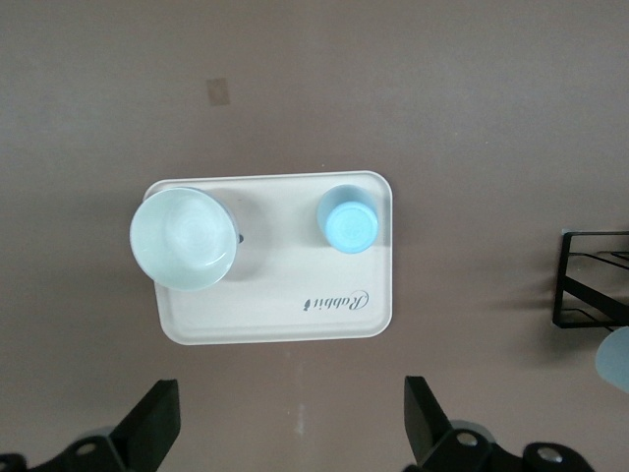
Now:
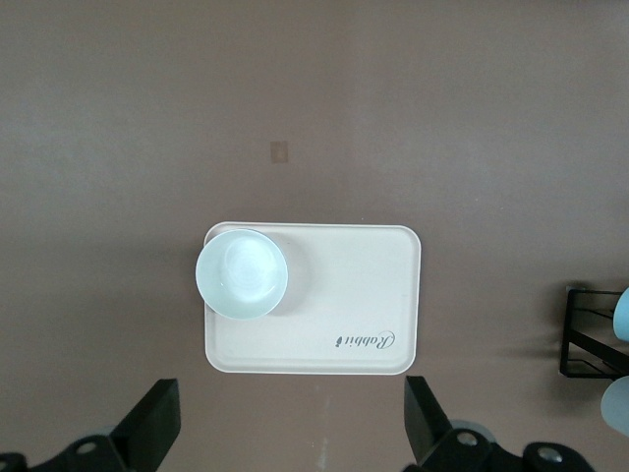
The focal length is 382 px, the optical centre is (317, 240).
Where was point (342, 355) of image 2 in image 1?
[312, 319]
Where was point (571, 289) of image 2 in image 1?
[567, 232]
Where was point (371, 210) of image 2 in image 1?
[333, 155]
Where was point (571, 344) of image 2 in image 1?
[565, 293]
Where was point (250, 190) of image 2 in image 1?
[189, 140]
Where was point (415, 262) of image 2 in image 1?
[386, 211]
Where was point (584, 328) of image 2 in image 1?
[580, 274]
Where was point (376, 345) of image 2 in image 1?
[349, 306]
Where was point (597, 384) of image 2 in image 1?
[592, 333]
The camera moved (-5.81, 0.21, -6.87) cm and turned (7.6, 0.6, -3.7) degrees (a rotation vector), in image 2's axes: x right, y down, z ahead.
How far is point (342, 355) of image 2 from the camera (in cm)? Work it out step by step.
Same point in image 1: (312, 319)
Lens distortion: small
With the camera's turn undone = (312, 319) rotated by (-7.6, -0.6, 3.7) degrees = (301, 373)
Disparity in x = 301 − 342 = -41 px
Pixels from centre = 301 − 317 = -16 px
Depth = (focal length × move right − pixels from centre × move ahead) / disparity = (382 × (-5.81) − (-16) × (-6.87)) / (-41) = (-2219.42 − 109.92) / (-41) = -2329.34 / (-41) = 56.8 cm
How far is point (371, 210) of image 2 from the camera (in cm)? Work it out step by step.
Same point in image 1: (333, 155)
Lens distortion: small
With the camera's turn undone = (333, 155) rotated by (-7.6, -0.6, 3.7) degrees = (332, 208)
Disparity in x = 332 − 371 = -39 px
Pixels from centre = 332 − 317 = 15 px
Depth = (focal length × move right − pixels from centre × move ahead) / disparity = (382 × (-5.81) − 15 × (-6.87)) / (-39) = (-2219.42 − (-103.05)) / (-39) = -2116.37 / (-39) = 54.3 cm
